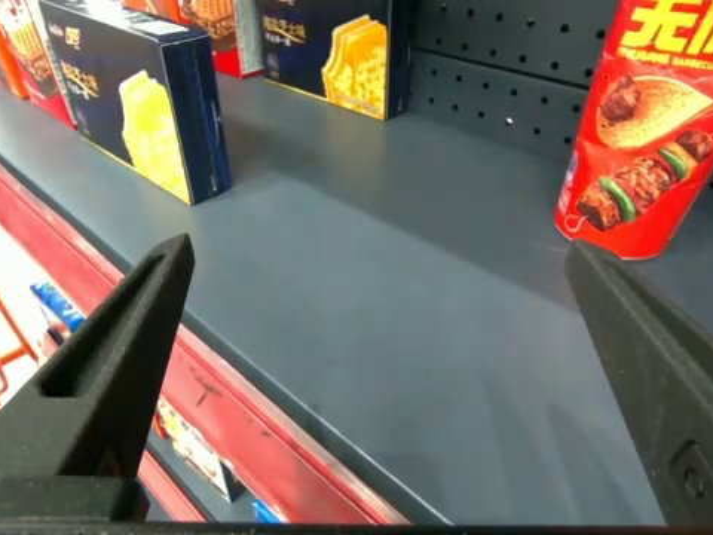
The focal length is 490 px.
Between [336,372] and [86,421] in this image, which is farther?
[336,372]

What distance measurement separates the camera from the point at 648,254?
0.322 meters

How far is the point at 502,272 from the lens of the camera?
0.307 meters

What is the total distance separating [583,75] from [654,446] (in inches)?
15.74

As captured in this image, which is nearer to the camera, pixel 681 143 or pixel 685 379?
pixel 685 379

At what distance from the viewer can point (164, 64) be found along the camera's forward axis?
0.301 metres

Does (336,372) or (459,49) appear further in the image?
(459,49)

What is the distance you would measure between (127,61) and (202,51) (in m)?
0.059

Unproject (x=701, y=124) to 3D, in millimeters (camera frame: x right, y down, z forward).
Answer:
(182, -76, 256)

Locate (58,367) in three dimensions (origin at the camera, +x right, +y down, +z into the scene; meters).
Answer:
(-0.050, 0.017, 0.080)

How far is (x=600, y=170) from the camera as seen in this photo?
300 mm

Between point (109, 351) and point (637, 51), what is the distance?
287 millimetres

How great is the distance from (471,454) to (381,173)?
0.252 meters

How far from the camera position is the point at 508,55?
0.442 metres

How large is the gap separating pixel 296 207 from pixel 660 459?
296mm

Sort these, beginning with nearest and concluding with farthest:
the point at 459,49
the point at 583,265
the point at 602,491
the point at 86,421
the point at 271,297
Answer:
the point at 86,421, the point at 583,265, the point at 602,491, the point at 271,297, the point at 459,49

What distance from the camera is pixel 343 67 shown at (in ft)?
1.687

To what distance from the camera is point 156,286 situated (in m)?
0.100

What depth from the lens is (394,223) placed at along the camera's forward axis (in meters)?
0.345

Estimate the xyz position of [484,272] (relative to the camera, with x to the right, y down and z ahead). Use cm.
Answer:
(8.1, 0.3, 30.7)

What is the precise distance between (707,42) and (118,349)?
28.9cm

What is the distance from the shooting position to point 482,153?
44.7 cm

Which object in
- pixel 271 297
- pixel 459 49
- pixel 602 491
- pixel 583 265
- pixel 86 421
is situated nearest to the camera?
pixel 86 421
